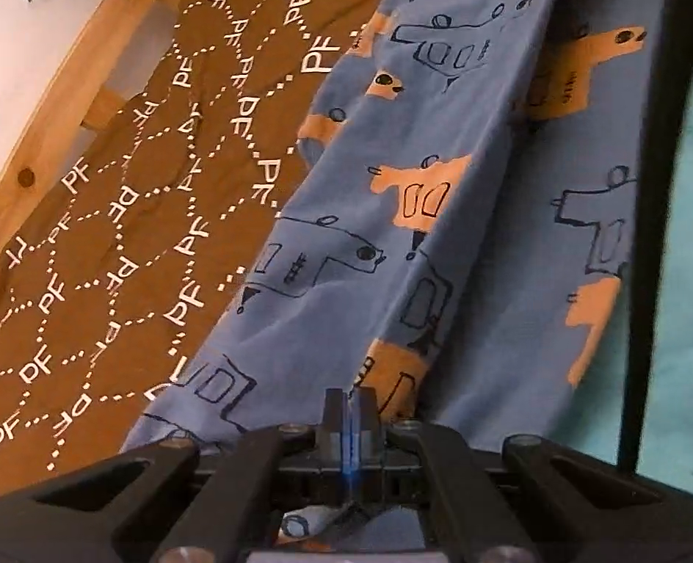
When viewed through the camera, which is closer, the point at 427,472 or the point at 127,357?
the point at 427,472

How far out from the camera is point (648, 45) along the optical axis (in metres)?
0.17

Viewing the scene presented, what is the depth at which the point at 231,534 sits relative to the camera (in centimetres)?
6.3

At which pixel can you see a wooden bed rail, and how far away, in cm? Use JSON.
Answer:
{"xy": [49, 114], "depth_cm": 49.1}

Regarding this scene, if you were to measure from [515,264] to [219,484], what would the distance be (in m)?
0.14

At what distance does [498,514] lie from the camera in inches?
2.70

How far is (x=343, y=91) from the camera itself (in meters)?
0.32

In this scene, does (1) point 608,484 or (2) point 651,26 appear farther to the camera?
(2) point 651,26

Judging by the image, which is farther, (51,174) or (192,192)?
(51,174)

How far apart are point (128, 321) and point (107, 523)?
300mm

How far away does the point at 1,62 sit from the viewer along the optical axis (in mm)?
504

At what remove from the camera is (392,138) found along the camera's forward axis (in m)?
0.26

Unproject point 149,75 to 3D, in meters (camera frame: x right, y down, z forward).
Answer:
(-0.226, -0.235, 0.563)

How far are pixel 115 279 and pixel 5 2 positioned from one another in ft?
1.39

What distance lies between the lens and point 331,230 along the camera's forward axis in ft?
0.80

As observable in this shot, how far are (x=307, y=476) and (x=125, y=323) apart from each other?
0.28 meters

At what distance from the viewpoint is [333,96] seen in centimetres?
31.7

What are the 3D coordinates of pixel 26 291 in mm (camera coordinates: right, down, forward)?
(-286, 10, 426)
